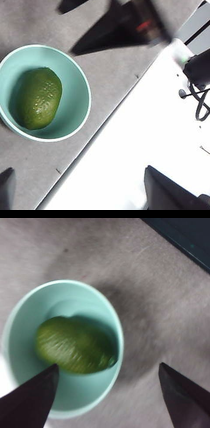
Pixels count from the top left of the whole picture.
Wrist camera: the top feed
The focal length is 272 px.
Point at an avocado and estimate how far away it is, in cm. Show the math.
Position in the image: (39, 97)
Edge pixels: (31, 129), (46, 68)
Span in pixels = √((46 - 31)² + (129 - 68)²) = 63 px
True span ≈ 8.0 cm
Distance from the camera = focal length · true span / span in pixels = 272 · 8.0 / 63 = 34.5 cm
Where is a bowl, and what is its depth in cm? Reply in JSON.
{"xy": [82, 93], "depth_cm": 35.5}
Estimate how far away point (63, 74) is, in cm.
36.8
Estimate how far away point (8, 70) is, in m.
0.341
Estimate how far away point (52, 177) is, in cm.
35.4
